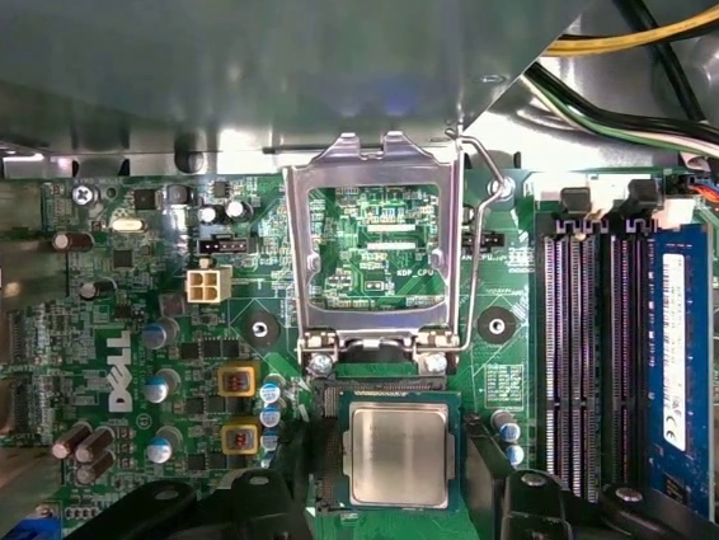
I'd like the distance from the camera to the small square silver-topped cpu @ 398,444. About 153 millimetres.
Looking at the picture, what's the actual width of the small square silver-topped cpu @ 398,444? About 33 millimetres.
